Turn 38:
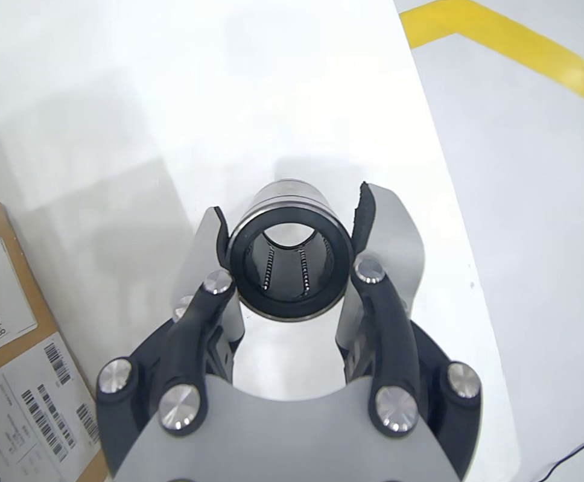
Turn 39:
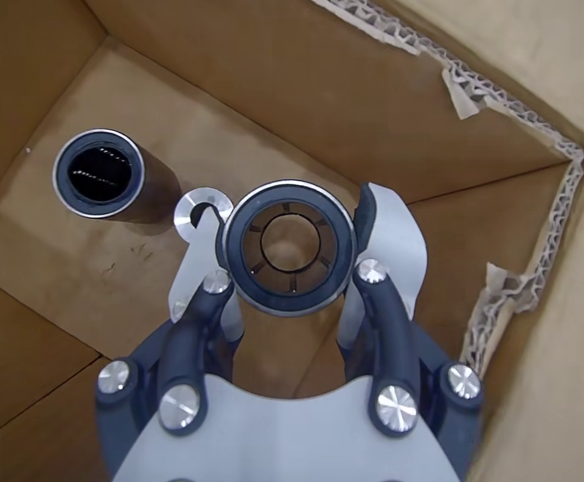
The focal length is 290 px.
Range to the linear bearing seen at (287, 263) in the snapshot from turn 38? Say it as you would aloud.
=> fourteen centimetres
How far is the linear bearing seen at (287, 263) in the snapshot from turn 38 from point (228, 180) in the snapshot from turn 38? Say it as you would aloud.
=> ten centimetres
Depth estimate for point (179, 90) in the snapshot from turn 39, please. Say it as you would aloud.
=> twenty-three centimetres
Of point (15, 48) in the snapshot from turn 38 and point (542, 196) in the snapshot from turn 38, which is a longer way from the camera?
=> point (542, 196) in the snapshot from turn 38
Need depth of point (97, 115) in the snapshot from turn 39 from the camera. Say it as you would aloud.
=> twenty-two centimetres
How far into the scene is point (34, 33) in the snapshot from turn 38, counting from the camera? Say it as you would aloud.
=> eighteen centimetres
